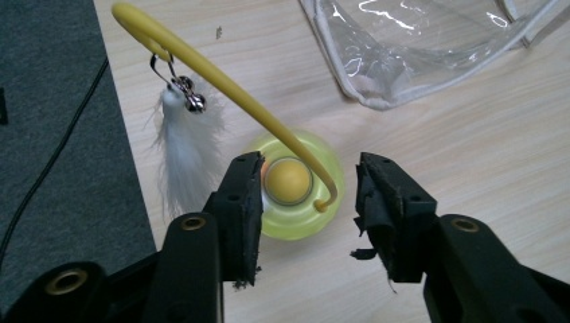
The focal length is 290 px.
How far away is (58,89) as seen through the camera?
35.75 inches

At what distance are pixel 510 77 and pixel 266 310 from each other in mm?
368

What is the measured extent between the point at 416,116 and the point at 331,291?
0.20 m

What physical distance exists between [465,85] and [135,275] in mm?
370

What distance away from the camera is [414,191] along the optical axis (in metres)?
0.08

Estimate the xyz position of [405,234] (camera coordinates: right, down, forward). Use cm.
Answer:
(3.2, 1.9, 7.6)

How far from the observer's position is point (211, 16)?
0.31 metres

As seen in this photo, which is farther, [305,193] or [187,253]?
[305,193]

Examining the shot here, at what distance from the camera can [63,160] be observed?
2.828 ft

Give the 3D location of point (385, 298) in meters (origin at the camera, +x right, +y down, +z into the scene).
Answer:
(0.092, 0.125, 0.266)

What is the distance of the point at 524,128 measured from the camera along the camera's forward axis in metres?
0.32

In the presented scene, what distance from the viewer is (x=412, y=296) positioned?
0.27 m

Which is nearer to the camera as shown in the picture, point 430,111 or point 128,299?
point 128,299

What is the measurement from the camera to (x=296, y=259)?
0.868 ft

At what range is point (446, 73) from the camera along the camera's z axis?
32.7 centimetres

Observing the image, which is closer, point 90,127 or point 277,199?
point 277,199

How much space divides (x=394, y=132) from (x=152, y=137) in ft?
0.79

